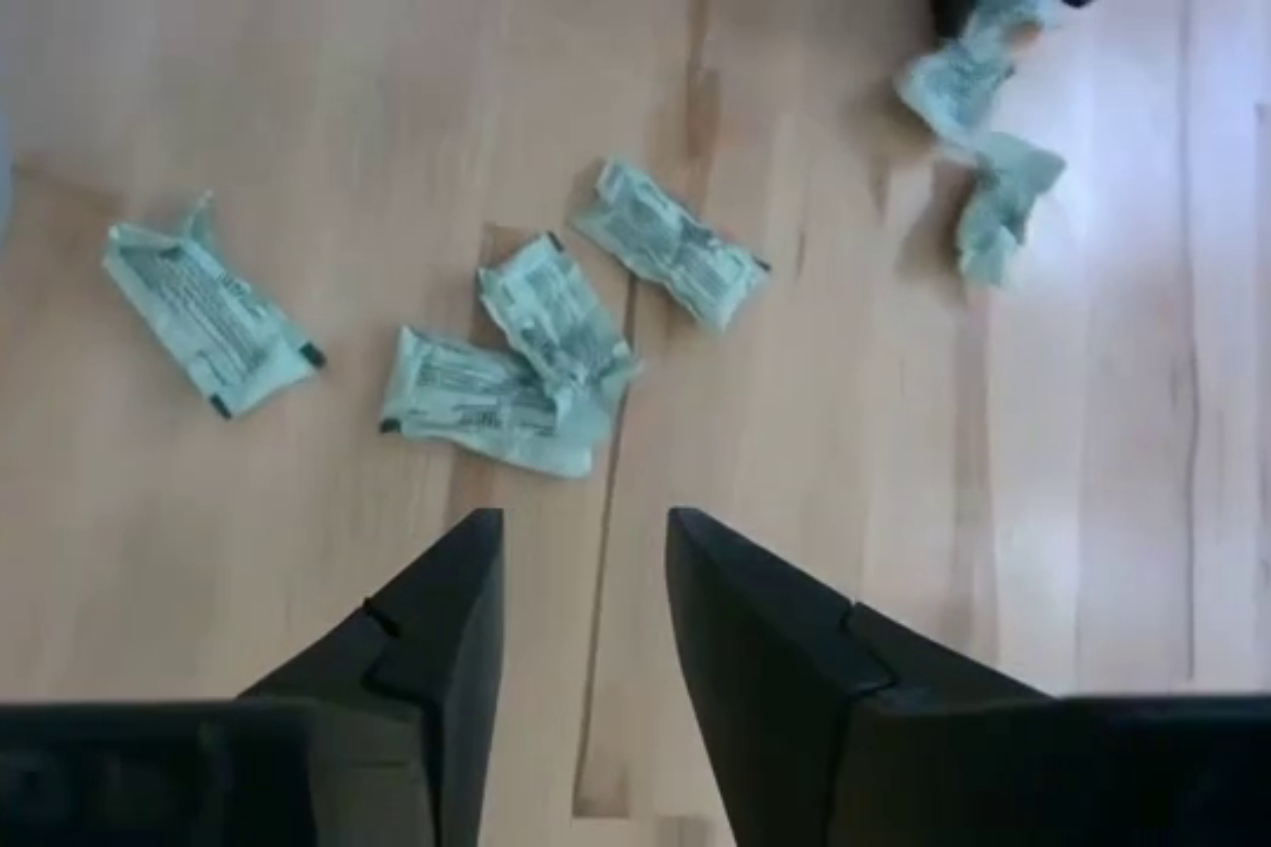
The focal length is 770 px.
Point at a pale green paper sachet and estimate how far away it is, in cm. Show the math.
Location: (636, 222)
Edges: (597, 191), (743, 302)
Span in the image = √((743 − 597)² + (302 − 191)²) = 183 px
Real span ≈ 5.2 cm
Distance = focal length × real span / span in the image = 770 × 5.2 / 183 = 21.9 cm
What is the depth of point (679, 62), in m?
0.231
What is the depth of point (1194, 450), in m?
0.280
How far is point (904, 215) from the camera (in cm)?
25.0
